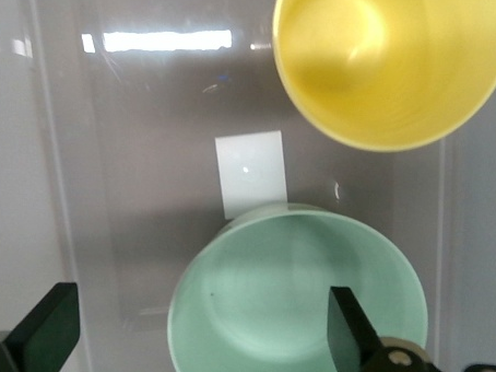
If the gripper moves 0.6 inches in the direction it points, is it still short of the yellow cup @ (397, 8), or not?
=> Yes.
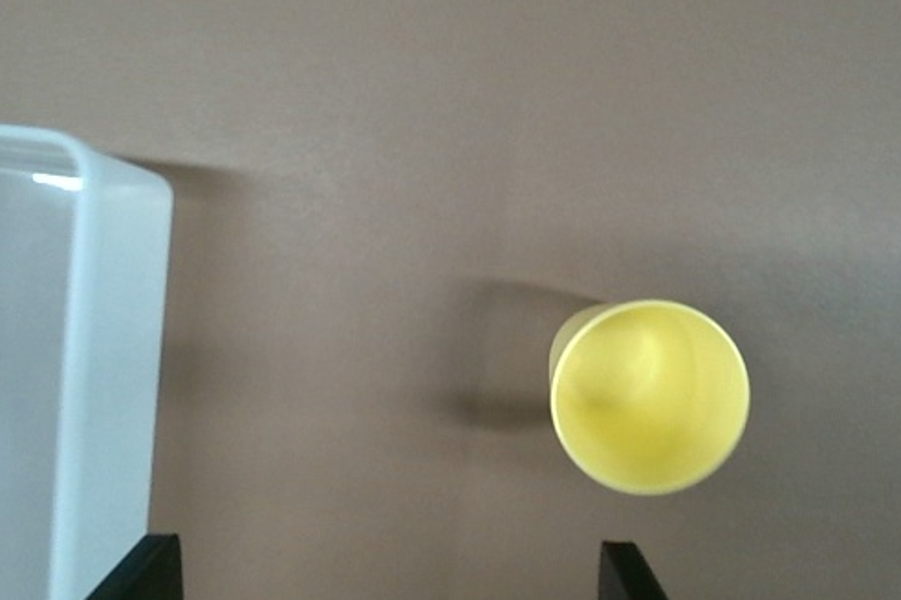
If the gripper moves 20 inches in the direction it points, is it still short of the yellow cup @ (647, 377), or not?
=> No.
